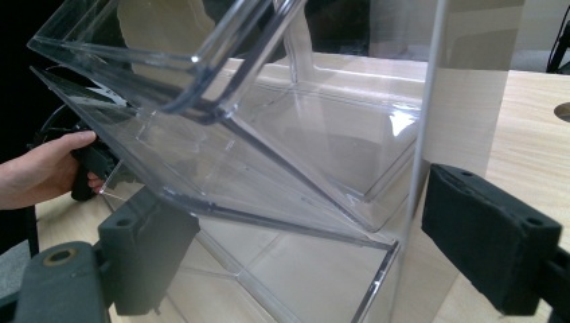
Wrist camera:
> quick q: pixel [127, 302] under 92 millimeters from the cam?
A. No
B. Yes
B. Yes
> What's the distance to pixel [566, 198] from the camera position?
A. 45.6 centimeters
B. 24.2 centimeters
B. 24.2 centimeters
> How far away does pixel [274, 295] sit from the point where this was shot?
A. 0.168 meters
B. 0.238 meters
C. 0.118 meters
B. 0.238 meters
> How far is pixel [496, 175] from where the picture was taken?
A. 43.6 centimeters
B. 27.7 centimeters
B. 27.7 centimeters
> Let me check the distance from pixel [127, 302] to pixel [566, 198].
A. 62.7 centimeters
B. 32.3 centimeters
B. 32.3 centimeters
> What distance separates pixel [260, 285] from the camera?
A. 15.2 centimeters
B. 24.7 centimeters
B. 24.7 centimeters
